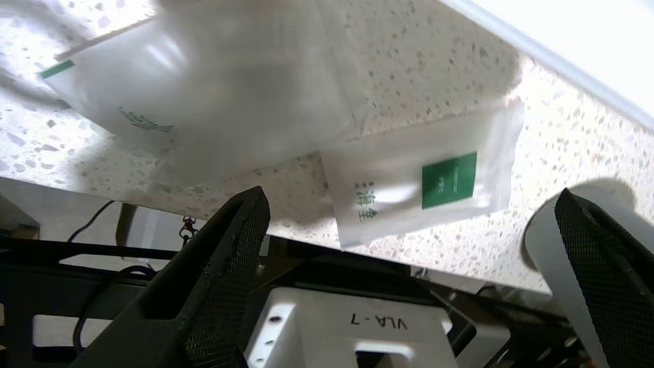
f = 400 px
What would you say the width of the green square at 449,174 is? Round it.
3 centimeters.
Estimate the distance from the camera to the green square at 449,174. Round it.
19 centimeters.
